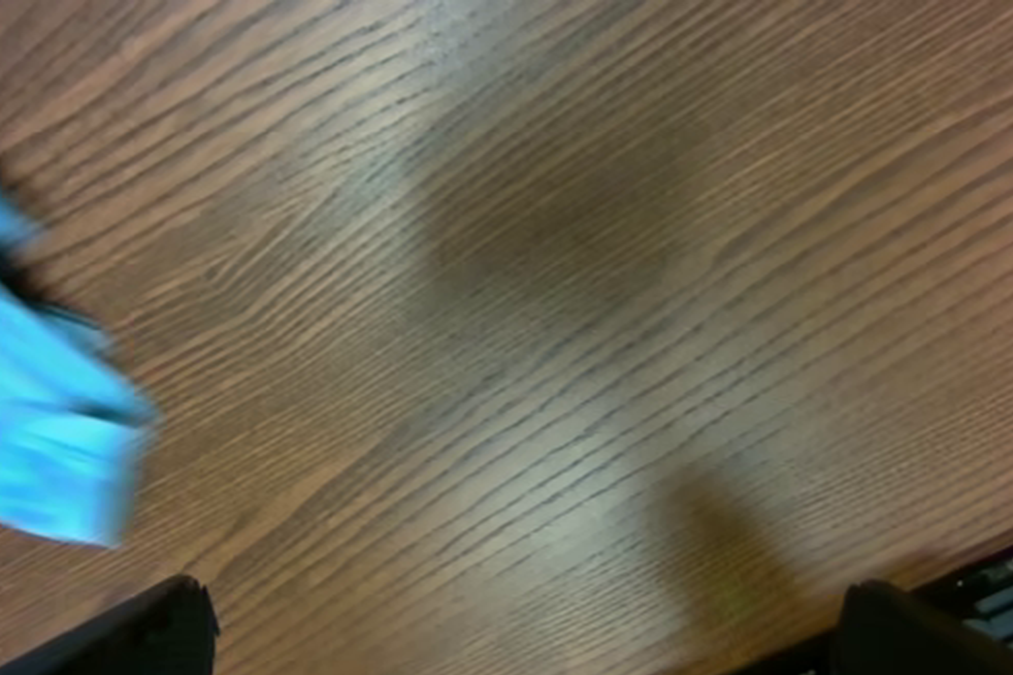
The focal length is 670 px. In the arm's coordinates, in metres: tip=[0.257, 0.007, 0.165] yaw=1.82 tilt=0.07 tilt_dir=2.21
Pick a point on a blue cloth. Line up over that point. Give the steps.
Blue cloth: at (9, 422)
Spot straight below the gripper: (497, 282)
Gap right in the image ≈ -0.196 m
Gap up in the image ≈ -0.054 m
Image right, in the arm's axes = (cos(yaw), sin(yaw)) = (cos(1.82), sin(1.82)) = (-0.247, 0.969)
Image up, in the arm's axes = (-sin(yaw), cos(yaw)) = (-0.969, -0.247)
Move = gap right · image right + gap up · image up = -0.196 · (-0.247, 0.969) + (-0.054) · (-0.969, -0.247) = (0.101, -0.177) m
Target = tip + move = (0.257, 0.007) + (0.101, -0.177) = (0.358, -0.170) m
Distance to move = √(0.101² + (-0.177)²) = 0.204 m
Already lined up (within 0.02 m)? 0.204 ≥ 0.02, so no
